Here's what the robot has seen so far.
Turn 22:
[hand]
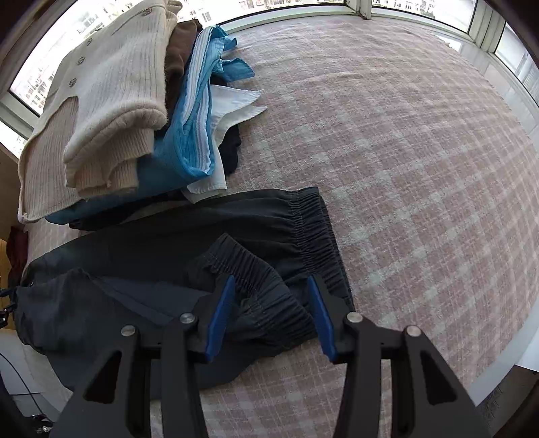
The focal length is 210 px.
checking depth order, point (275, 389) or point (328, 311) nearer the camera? point (328, 311)
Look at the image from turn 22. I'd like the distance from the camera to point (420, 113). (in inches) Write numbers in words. seven inches
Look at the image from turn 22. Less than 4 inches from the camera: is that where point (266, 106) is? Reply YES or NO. NO
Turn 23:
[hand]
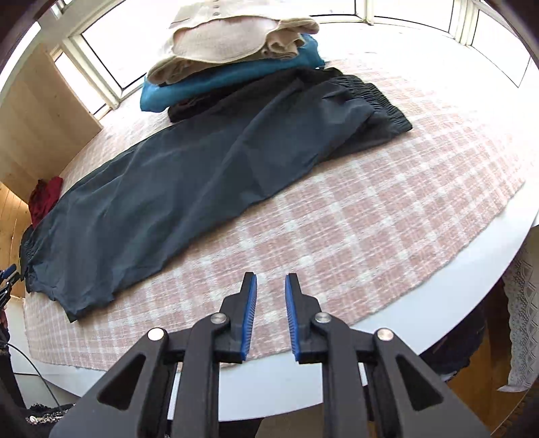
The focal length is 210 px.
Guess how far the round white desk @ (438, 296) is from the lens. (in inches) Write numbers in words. six inches
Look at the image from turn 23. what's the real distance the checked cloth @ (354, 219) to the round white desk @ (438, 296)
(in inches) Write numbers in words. five inches
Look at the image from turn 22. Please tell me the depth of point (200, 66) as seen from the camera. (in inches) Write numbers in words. six inches
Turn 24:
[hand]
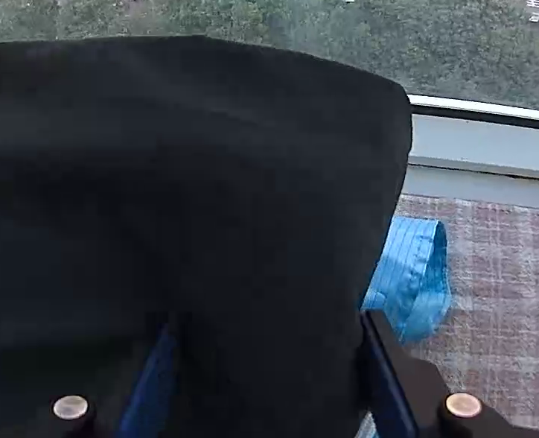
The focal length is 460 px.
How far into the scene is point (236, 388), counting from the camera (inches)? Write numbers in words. four inches
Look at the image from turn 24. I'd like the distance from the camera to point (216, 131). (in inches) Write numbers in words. five inches
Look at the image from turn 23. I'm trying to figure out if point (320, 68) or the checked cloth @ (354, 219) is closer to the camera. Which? the checked cloth @ (354, 219)
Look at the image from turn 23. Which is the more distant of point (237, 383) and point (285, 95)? point (285, 95)
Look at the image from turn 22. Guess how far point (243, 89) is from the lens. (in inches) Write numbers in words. ten inches
